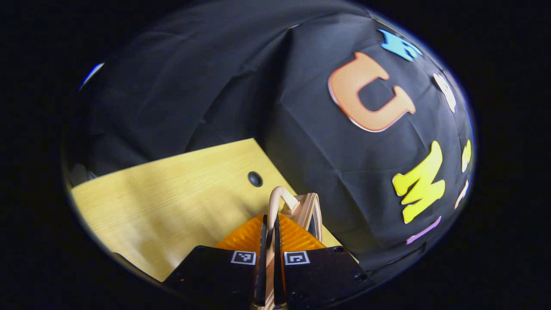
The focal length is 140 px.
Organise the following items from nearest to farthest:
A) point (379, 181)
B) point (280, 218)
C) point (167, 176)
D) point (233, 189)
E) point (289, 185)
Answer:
point (280, 218) < point (167, 176) < point (233, 189) < point (379, 181) < point (289, 185)

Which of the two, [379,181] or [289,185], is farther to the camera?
[289,185]

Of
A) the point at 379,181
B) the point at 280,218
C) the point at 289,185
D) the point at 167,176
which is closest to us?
the point at 280,218

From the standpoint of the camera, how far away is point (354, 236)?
0.426 meters

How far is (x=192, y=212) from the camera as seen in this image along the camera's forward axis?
186 millimetres

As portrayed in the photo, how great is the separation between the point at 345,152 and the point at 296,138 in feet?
0.543

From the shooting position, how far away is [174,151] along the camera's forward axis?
0.568 metres

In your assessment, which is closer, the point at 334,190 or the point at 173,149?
the point at 334,190

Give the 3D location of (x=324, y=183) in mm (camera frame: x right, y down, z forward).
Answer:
(168, 104, 433)

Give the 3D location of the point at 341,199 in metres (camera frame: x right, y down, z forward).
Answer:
(0.235, 0.172, 0.421)

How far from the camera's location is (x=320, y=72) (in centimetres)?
33.3

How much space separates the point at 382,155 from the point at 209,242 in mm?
512

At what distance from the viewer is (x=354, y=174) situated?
0.386 metres

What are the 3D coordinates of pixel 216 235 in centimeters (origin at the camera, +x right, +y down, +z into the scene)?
(-10.3, 15.9, 19.0)

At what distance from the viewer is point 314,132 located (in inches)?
15.70

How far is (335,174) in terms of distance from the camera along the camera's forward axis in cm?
40.9

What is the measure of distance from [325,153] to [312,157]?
4.4cm

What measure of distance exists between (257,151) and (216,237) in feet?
1.102

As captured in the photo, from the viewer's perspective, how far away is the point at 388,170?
1.092ft

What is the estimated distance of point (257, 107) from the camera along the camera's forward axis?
441 mm

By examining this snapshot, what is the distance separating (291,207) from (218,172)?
0.192 metres

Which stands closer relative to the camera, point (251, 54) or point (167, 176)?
point (167, 176)

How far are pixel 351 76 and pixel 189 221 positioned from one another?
574mm
